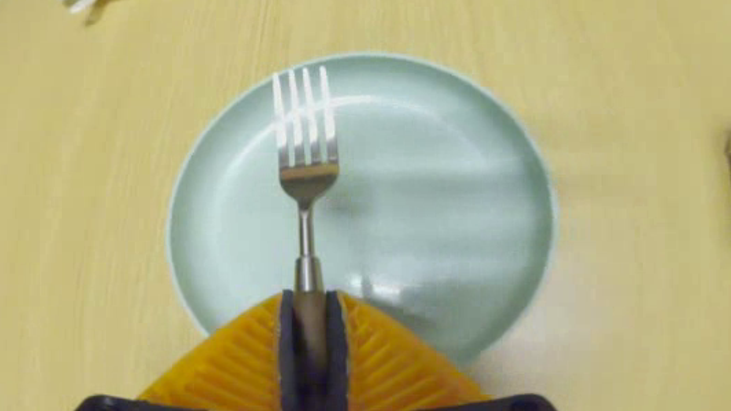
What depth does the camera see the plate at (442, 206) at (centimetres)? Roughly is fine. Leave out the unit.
25
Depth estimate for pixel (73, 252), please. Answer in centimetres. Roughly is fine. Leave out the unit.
27
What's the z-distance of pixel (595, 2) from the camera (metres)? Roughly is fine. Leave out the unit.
0.28
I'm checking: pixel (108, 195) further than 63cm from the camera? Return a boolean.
false
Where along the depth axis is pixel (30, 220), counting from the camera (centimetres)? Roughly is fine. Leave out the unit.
28
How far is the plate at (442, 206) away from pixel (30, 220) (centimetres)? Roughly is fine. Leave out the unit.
31
